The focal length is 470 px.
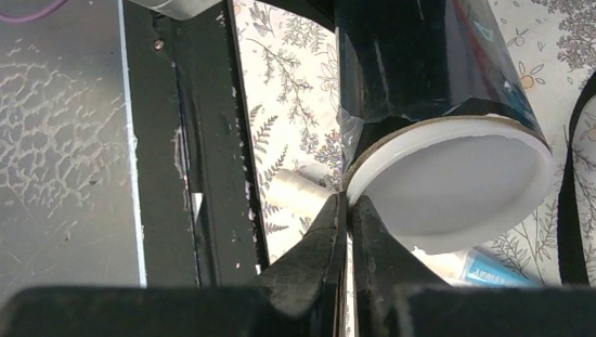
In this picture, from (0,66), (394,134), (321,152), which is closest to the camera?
(394,134)

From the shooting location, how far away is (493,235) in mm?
165

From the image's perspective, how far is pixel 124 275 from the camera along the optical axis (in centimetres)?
46.7

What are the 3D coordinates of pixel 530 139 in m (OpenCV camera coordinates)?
(0.069, -0.009, 0.132)

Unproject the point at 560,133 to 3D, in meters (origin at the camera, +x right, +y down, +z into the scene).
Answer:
(0.181, -0.024, 0.303)

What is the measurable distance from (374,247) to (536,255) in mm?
254

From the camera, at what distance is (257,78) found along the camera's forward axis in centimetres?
42.8

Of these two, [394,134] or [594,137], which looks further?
[594,137]

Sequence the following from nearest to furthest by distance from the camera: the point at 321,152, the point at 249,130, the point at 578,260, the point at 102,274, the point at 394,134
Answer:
the point at 394,134 < the point at 578,260 < the point at 321,152 < the point at 249,130 < the point at 102,274

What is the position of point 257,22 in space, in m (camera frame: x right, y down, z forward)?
(-0.037, -0.136, 0.435)

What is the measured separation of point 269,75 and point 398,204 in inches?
11.24

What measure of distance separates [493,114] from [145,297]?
0.117 metres

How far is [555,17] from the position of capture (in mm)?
313

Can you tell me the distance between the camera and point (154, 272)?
0.449 meters

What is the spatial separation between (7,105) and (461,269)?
548 mm

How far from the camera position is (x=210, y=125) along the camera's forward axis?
0.444 meters

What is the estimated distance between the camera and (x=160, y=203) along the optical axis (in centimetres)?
45.7

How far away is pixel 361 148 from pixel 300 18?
30.4cm

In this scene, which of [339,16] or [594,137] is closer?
[339,16]

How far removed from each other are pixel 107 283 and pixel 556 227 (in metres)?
0.401

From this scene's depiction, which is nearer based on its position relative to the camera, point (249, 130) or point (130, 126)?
point (249, 130)

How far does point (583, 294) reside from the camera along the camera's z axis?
32mm

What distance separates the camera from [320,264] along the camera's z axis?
3.57 inches
